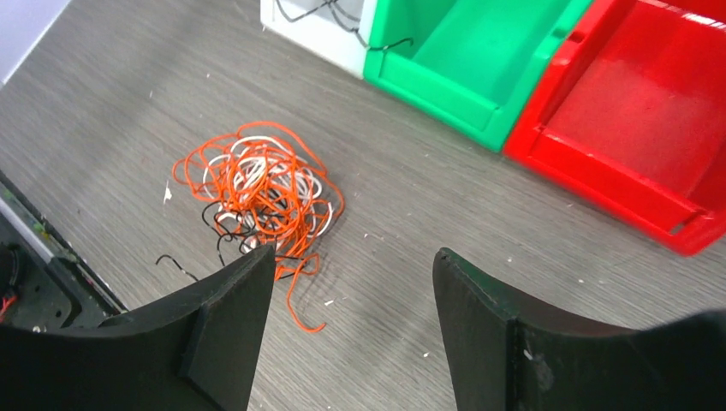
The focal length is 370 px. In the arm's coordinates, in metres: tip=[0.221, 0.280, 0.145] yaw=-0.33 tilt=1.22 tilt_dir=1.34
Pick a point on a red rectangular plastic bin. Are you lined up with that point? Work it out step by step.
Red rectangular plastic bin: pixel (618, 133)
Spot straight below the gripper: (401, 292)
Offset right in the image: about 0.157 m
Offset up in the image: about 0.102 m
Image right, in the arm's axes = (cos(yaw), sin(yaw)) = (cos(-0.33), sin(-0.33)) = (0.946, -0.324)
Image up, in the arm's axes = (-sin(yaw), cos(yaw)) = (0.324, 0.946)
Move = offset right * image right + offset up * image up = 0.157 * (0.946, -0.324) + 0.102 * (0.324, 0.946) = (0.182, 0.046) m
New position = tip + move = (0.221, 0.280) + (0.182, 0.046) = (0.403, 0.326) m
Length of the move = sqrt(0.182^2 + 0.046^2) = 0.188 m
Lined up (within 0.02 m)? 0.188 >= 0.02, so no
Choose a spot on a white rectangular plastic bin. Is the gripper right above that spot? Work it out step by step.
White rectangular plastic bin: pixel (316, 32)
Spot straight below the gripper: (401, 292)
Offset right in the image: about -0.054 m
Offset up in the image: about 0.204 m
Image right, in the arm's axes = (cos(yaw), sin(yaw)) = (cos(-0.33), sin(-0.33)) = (0.946, -0.324)
Image up, in the arm's axes = (-sin(yaw), cos(yaw)) = (0.324, 0.946)
Move = offset right * image right + offset up * image up = -0.054 * (0.946, -0.324) + 0.204 * (0.324, 0.946) = (0.015, 0.210) m
New position = tip + move = (0.221, 0.280) + (0.015, 0.210) = (0.236, 0.490) m
Length of the move = sqrt(0.015^2 + 0.210^2) = 0.211 m
Lined up (within 0.02 m)? 0.211 >= 0.02, so no
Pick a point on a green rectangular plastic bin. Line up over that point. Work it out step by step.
Green rectangular plastic bin: pixel (465, 73)
Spot straight below the gripper: (401, 292)
Offset right in the image: about 0.060 m
Offset up in the image: about 0.171 m
Image right, in the arm's axes = (cos(yaw), sin(yaw)) = (cos(-0.33), sin(-0.33)) = (0.946, -0.324)
Image up, in the arm's axes = (-sin(yaw), cos(yaw)) = (0.324, 0.946)
Move = offset right * image right + offset up * image up = 0.060 * (0.946, -0.324) + 0.171 * (0.324, 0.946) = (0.112, 0.142) m
New position = tip + move = (0.221, 0.280) + (0.112, 0.142) = (0.333, 0.422) m
Length of the move = sqrt(0.112^2 + 0.142^2) = 0.181 m
Lined up already (within 0.02 m)? 0.181 >= 0.02, so no
